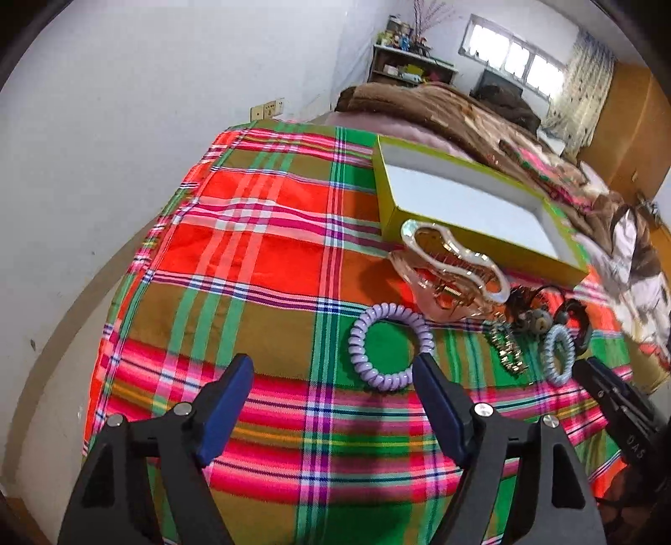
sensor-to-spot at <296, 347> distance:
5.5 in.
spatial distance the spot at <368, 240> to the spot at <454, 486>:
7.1 in.
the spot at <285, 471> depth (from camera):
3.9 in.
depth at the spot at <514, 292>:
7.0 in.
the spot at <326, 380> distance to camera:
5.2 in.
